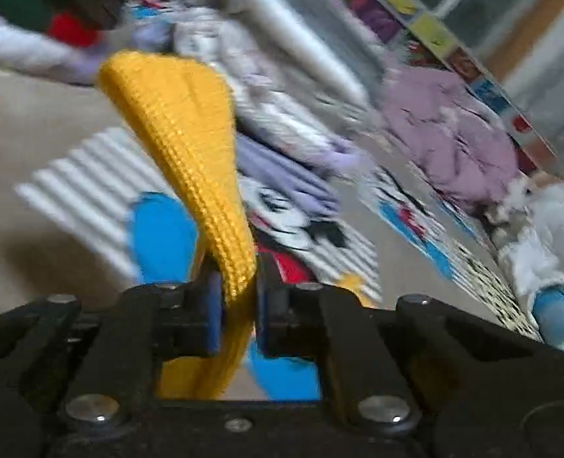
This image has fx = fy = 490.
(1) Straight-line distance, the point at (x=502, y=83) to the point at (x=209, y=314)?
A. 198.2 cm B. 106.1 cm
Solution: A
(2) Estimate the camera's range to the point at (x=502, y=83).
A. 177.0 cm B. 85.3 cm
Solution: A
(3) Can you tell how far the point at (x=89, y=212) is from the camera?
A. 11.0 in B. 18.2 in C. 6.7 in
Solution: A
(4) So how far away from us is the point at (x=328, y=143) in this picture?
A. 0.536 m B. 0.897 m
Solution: A
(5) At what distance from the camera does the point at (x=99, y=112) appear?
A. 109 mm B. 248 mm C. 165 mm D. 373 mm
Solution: D
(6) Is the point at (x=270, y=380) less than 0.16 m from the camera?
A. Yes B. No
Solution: B
